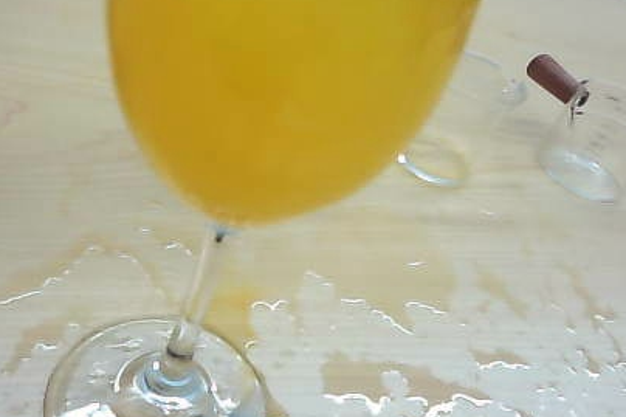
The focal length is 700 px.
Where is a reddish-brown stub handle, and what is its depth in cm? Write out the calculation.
Location: (547, 70)
Opposite edges: (531, 60), (574, 93)
Size in the image = sqrt((574 - 531)^2 + (93 - 60)^2) = 54 px
True size: about 3.8 cm
Depth = focal length * true size / size in the image = 700 * 3.8 / 54 = 49.3 cm
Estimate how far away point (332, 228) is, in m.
0.342
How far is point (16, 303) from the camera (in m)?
0.255
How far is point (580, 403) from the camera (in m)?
0.296
